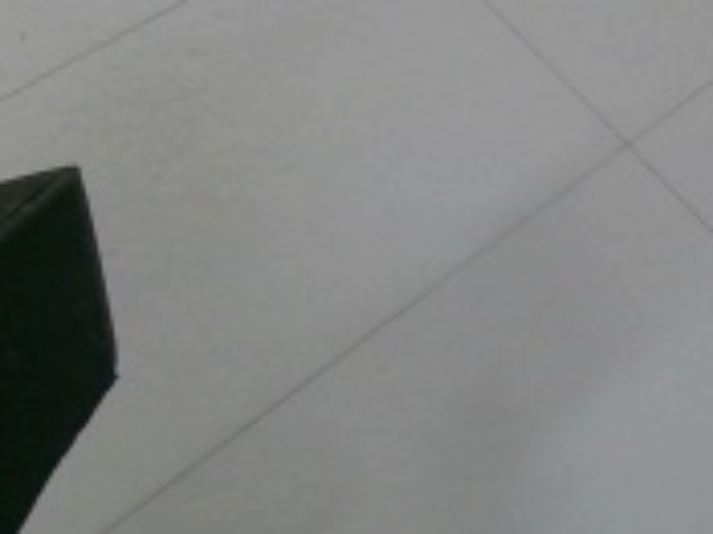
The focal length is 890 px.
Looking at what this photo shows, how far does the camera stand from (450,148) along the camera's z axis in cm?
20.1

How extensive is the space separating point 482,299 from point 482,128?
0.04m

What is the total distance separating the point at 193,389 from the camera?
180mm

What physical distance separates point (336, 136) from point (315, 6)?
37 millimetres

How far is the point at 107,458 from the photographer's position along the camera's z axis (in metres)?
0.17

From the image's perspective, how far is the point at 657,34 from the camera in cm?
21.4

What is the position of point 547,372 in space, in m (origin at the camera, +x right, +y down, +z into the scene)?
(0.040, 0.022, 0.180)

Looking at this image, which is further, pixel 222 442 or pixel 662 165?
pixel 662 165

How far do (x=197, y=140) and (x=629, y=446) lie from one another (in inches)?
4.49

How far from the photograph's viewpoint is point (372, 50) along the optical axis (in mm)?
212

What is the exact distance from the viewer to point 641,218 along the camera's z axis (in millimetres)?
194

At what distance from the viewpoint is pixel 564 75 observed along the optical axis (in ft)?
0.69

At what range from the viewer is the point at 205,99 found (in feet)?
0.68

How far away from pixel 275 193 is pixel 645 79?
9.3 centimetres

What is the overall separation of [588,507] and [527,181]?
73 millimetres

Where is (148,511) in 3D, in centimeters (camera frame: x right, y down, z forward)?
(-3.8, 4.6, 17.1)

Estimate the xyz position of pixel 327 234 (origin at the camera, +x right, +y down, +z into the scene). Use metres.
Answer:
(-0.005, -0.007, 0.193)

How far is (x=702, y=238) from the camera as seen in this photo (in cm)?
19.2

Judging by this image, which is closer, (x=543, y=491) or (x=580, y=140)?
(x=543, y=491)

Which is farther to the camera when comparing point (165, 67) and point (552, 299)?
point (165, 67)

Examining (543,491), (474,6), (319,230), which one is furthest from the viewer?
(474,6)

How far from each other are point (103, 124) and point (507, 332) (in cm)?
10.0

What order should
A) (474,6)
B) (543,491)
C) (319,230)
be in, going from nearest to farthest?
1. (543,491)
2. (319,230)
3. (474,6)
